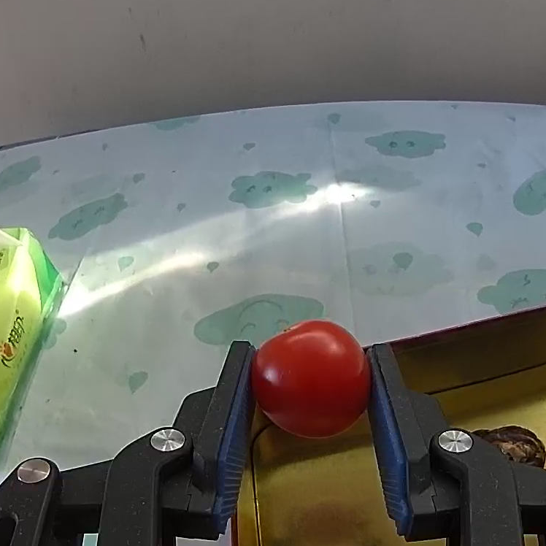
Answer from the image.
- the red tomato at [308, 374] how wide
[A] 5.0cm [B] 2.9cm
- [B] 2.9cm
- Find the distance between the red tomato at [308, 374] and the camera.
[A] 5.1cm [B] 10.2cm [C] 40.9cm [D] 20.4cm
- [B] 10.2cm
